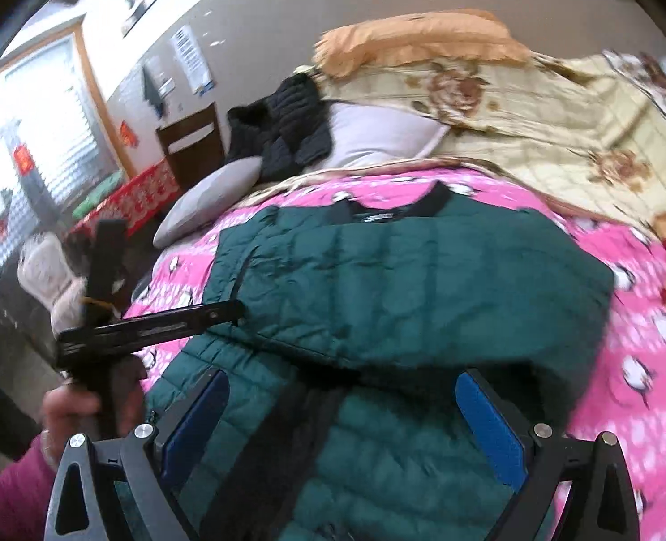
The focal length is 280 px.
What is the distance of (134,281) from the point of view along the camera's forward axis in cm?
161.2

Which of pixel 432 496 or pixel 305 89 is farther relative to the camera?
pixel 305 89

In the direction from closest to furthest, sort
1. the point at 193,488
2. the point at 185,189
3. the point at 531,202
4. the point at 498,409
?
1. the point at 498,409
2. the point at 193,488
3. the point at 531,202
4. the point at 185,189

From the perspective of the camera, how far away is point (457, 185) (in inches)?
14.78

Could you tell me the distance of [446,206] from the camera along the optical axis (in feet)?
0.992

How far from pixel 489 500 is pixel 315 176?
2.131 feet

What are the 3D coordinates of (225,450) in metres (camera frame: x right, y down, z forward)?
(-0.099, 0.160, 0.197)

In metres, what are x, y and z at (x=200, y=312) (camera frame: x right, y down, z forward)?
(-0.098, 0.030, 0.187)

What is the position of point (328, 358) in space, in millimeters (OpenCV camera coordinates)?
(-3, 73, 220)

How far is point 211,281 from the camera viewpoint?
35.2 centimetres

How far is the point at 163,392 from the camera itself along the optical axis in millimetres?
272

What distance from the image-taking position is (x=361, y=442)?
18.7 centimetres

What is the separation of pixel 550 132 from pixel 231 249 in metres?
0.900

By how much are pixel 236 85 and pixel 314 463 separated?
1.663 metres

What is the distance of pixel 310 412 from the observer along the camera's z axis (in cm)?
21.9

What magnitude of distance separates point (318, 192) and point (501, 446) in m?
0.486

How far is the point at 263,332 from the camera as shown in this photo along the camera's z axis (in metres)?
0.251

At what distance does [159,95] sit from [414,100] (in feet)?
5.733

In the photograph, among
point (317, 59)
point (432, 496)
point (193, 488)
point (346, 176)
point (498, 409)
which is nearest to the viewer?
point (498, 409)

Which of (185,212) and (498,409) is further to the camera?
(185,212)

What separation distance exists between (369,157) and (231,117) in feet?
1.889

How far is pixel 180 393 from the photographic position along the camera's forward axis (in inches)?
10.47

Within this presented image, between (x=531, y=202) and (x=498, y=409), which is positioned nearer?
(x=498, y=409)
